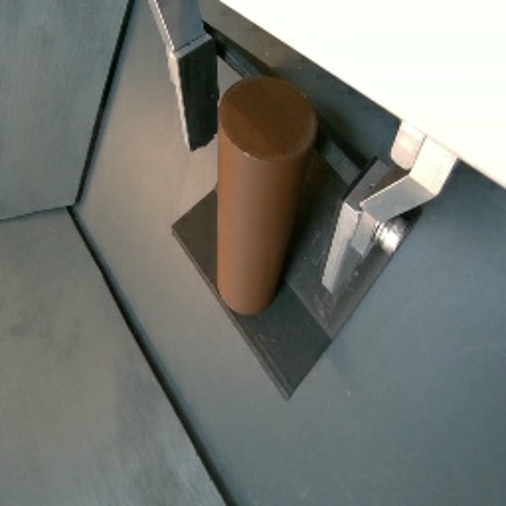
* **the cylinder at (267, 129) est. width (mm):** 36
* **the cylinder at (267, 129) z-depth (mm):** 121
